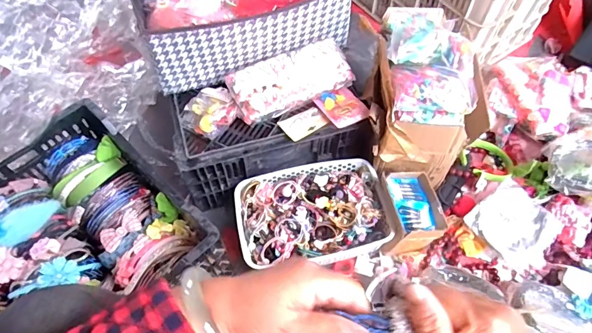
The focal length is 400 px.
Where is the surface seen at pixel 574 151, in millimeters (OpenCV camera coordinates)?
(588, -31, 843)

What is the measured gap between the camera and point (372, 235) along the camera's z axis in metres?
0.777

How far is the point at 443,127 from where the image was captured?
2.300 ft

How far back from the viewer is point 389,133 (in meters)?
0.711

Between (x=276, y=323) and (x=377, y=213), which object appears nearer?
(x=276, y=323)

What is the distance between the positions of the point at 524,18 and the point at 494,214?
0.595 meters

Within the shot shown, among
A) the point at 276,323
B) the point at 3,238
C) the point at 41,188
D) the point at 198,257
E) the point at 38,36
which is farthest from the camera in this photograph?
the point at 38,36

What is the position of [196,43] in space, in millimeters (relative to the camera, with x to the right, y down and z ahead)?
(-175, -217, 700)

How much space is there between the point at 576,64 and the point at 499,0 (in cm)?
37.3

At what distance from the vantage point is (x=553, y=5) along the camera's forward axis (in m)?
1.148

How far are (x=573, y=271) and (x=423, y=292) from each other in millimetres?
665

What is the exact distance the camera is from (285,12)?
2.309 ft

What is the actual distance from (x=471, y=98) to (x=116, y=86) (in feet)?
2.790

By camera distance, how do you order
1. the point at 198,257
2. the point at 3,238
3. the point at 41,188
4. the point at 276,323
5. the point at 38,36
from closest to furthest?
1. the point at 276,323
2. the point at 198,257
3. the point at 3,238
4. the point at 41,188
5. the point at 38,36

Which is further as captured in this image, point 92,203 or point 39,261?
point 92,203

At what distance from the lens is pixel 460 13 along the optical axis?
0.985 metres

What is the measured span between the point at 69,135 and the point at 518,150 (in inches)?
39.62

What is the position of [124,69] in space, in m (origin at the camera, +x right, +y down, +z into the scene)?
(-0.455, -0.258, 1.060)

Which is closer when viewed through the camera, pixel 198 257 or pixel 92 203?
pixel 198 257

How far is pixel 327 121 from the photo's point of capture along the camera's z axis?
78.6 centimetres

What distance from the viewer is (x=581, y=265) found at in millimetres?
776

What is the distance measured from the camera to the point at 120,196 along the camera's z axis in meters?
0.743

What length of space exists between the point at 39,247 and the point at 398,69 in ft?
2.284
